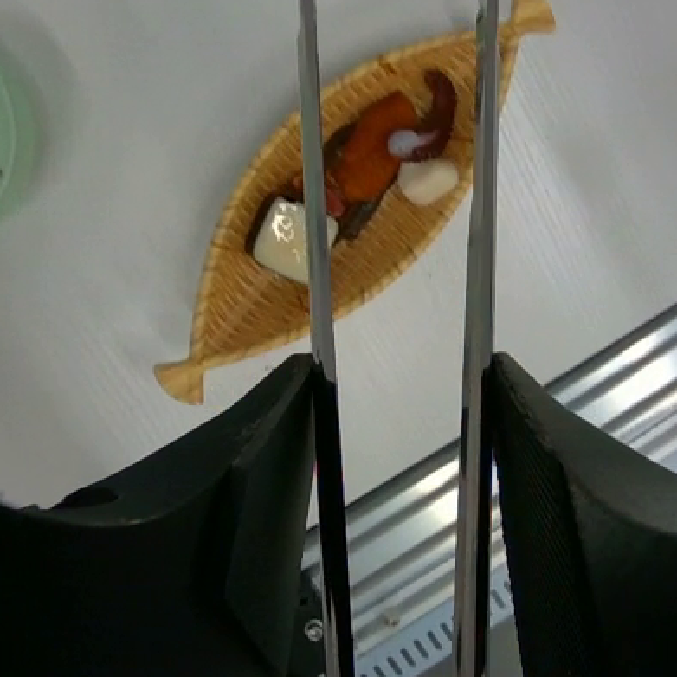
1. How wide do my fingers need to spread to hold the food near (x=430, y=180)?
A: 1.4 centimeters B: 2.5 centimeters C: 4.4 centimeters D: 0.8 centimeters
B
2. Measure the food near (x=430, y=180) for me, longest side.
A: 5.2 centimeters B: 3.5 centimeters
B
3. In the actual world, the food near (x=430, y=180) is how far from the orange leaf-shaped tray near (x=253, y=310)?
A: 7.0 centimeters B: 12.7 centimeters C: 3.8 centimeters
B
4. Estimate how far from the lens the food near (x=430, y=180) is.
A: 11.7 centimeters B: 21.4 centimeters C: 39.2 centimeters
C
